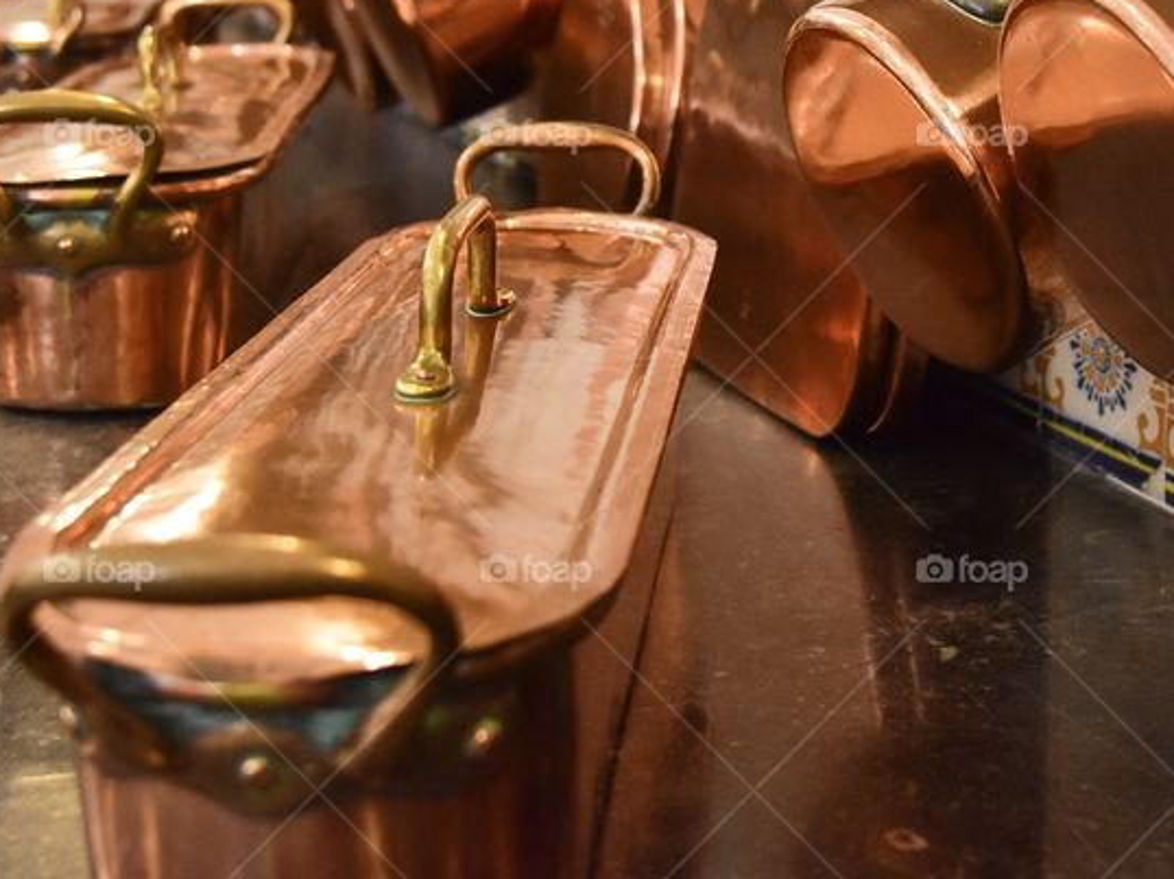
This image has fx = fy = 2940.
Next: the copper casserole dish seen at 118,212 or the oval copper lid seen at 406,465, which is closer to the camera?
the oval copper lid

